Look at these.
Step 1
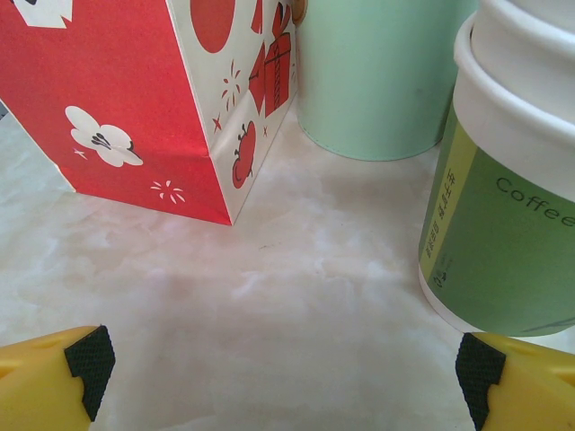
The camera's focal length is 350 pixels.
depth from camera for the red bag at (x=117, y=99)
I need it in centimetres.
About 14.2 cm.
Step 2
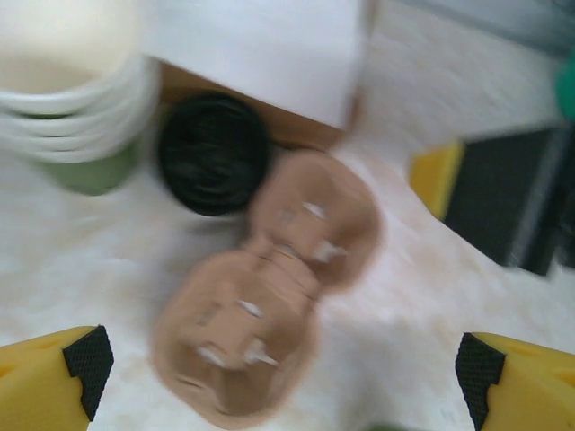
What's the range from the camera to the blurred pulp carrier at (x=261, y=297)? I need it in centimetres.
About 27.2 cm.
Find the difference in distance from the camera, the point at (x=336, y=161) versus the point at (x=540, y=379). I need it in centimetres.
About 23.8 cm.
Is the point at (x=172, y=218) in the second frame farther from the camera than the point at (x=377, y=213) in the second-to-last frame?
Yes.
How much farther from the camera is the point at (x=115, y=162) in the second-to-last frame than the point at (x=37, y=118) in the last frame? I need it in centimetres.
3.3 cm.
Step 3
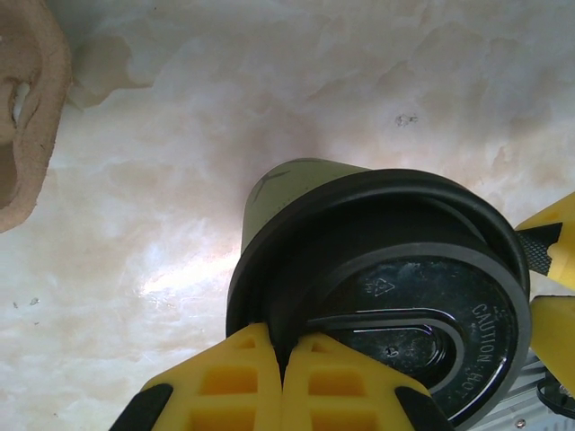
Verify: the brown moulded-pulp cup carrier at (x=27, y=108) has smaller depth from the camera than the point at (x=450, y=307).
No.
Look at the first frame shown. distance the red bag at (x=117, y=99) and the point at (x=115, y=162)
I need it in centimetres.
About 4.6 cm.
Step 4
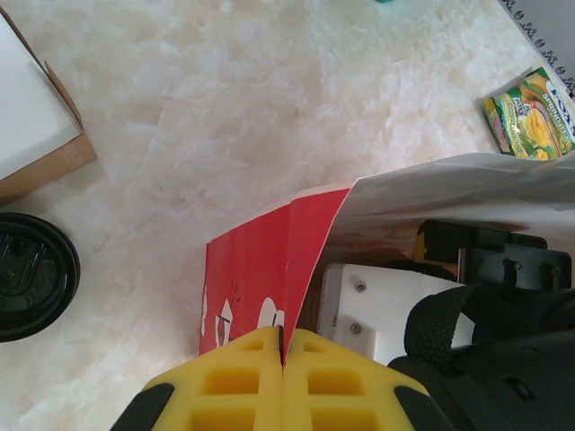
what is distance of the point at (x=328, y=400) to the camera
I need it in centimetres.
About 6.0 cm.
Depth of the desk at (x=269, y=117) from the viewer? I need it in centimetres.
About 36.4 cm.
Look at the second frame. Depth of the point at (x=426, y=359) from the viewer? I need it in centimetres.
About 32.9 cm.
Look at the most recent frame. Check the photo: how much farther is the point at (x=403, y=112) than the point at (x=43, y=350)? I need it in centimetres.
About 15.2 cm.
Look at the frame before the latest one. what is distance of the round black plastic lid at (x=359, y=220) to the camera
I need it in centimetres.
About 8.4 cm.
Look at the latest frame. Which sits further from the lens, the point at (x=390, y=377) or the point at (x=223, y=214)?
The point at (x=223, y=214).
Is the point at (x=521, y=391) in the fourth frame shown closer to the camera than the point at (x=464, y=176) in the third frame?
Yes.
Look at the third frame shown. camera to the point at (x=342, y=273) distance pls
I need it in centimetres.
About 7.6 cm.
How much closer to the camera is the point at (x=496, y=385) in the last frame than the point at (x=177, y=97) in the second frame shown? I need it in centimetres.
22.4 cm.
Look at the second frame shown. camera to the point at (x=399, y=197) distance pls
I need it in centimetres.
About 37.2 cm.
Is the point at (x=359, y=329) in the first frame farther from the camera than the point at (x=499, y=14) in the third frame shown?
No.
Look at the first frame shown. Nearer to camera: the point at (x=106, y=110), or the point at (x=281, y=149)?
The point at (x=106, y=110).
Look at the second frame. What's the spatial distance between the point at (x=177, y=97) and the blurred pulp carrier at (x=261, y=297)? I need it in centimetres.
About 18.3 cm.
